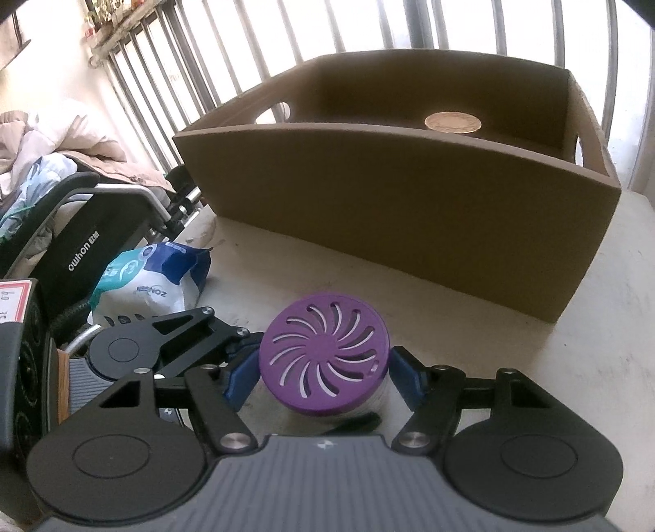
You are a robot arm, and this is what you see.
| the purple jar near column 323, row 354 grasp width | 54 mm |
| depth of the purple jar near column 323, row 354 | 119 mm |
